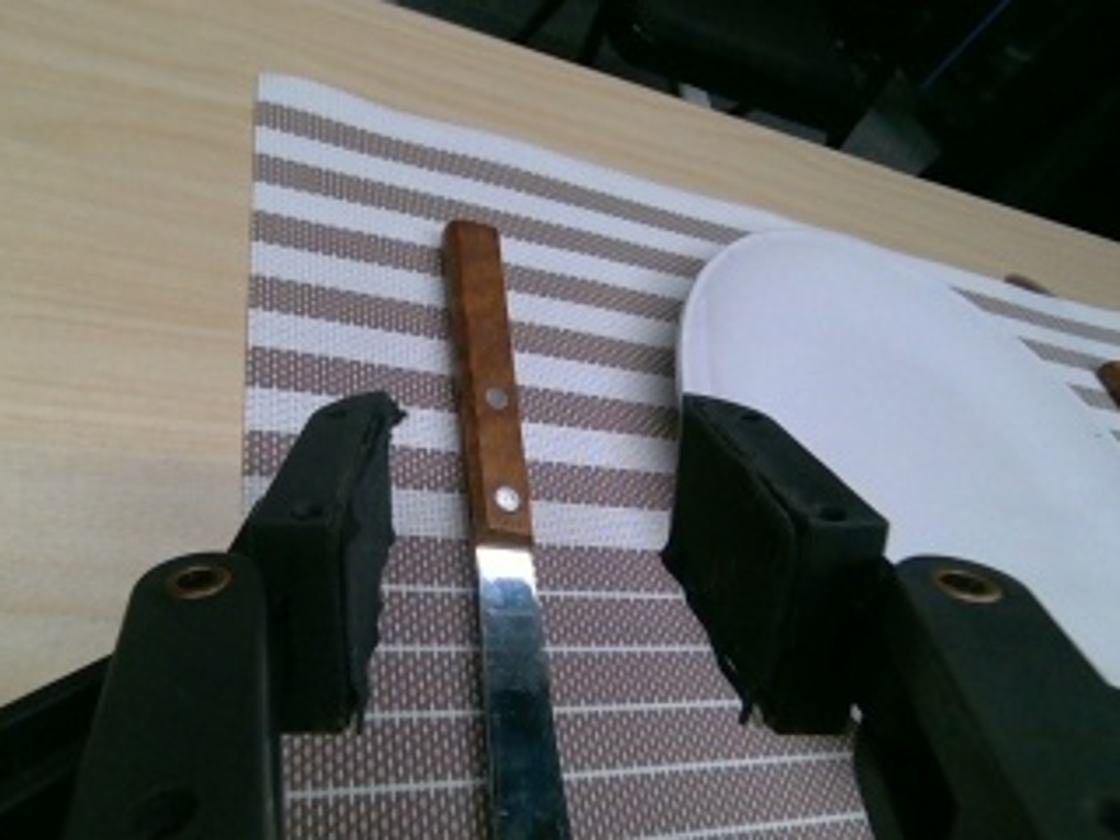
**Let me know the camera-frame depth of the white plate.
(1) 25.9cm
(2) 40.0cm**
1

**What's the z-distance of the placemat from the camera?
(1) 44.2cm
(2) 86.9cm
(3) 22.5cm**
3

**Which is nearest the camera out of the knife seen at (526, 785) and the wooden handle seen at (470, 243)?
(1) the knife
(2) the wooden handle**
1

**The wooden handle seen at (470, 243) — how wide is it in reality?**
1.4cm

